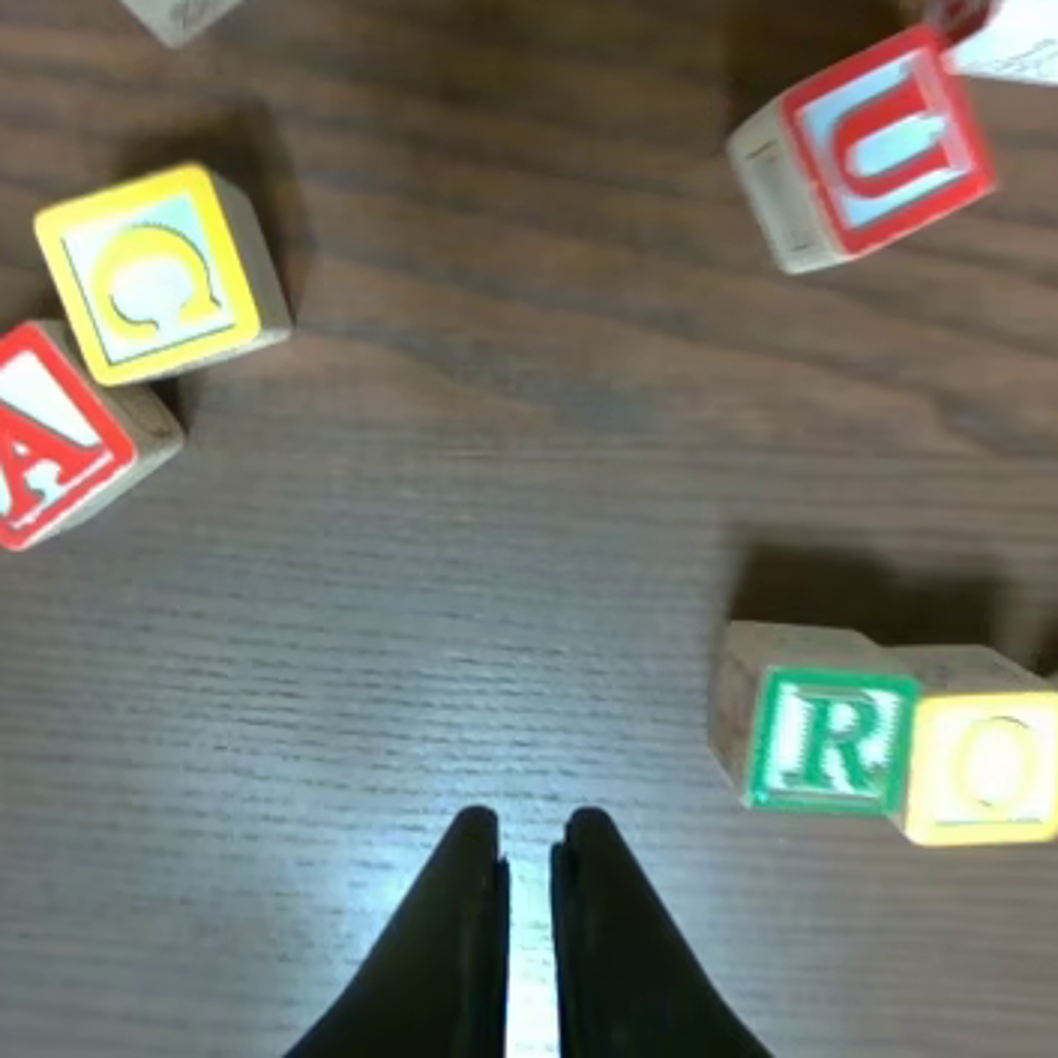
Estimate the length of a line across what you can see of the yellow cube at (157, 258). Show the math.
Real size ~ 3.1 cm
Endpoints: (133, 180), (192, 366)
Apparent size = sqrt((192 - 133)**2 + (366 - 180)**2) = 195 px
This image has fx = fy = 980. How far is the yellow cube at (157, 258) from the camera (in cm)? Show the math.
Depth = focal length * real size / apparent size = 980 * 3.1 / 195 = 15.6 cm
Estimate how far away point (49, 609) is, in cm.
19.8
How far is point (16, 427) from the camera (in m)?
0.16
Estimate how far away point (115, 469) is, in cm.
16.4
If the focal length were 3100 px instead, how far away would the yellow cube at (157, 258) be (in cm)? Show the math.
Depth = focal length * real size / apparent size = 3100 * 3.1 / 195 = 49.3 cm
